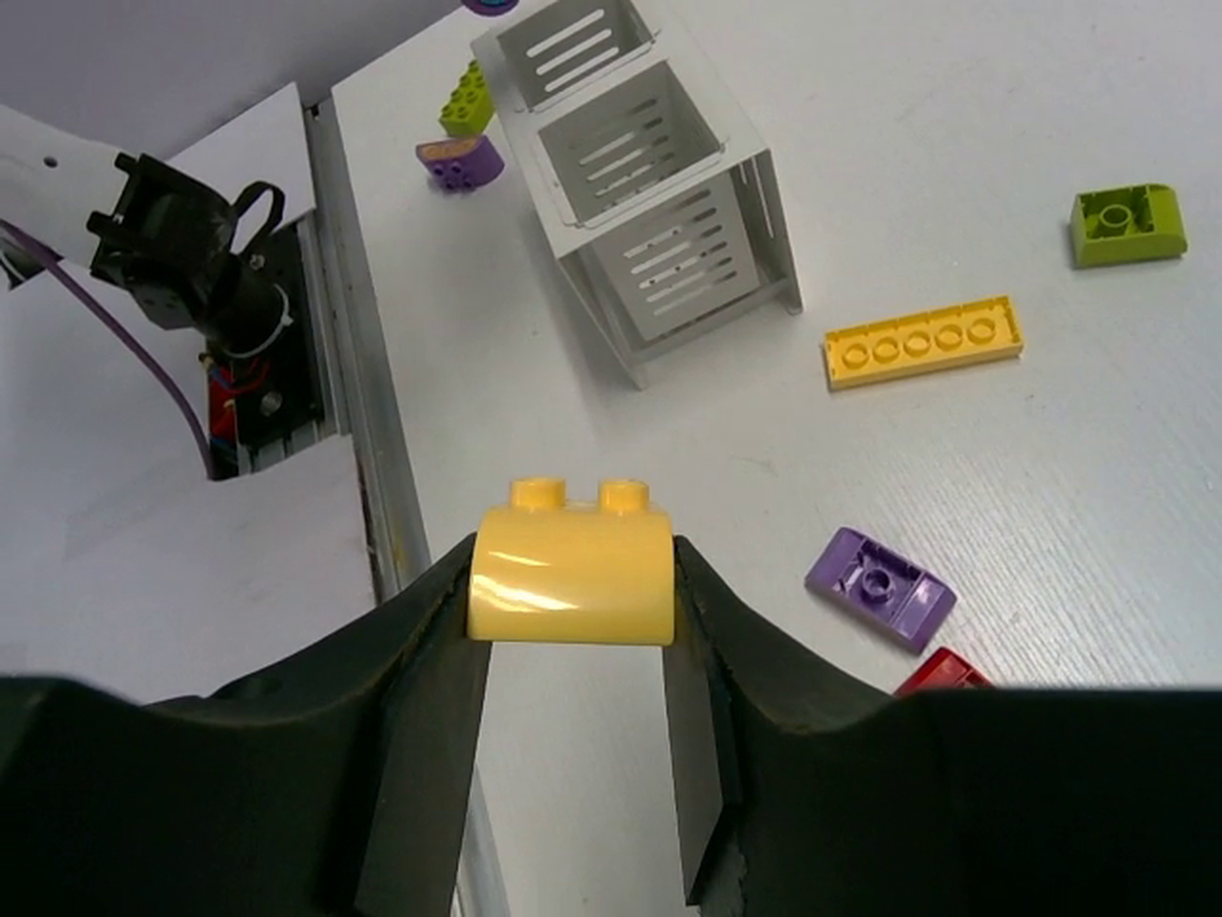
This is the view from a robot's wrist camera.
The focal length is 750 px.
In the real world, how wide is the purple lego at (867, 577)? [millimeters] 33 mm
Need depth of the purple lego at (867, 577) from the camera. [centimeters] 35.5 cm
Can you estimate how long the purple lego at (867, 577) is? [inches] 2.4 in
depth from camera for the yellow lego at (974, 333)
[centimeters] 38.6 cm
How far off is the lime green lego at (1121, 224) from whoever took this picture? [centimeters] 37.0 cm
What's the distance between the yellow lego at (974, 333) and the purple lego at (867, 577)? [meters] 0.143 m
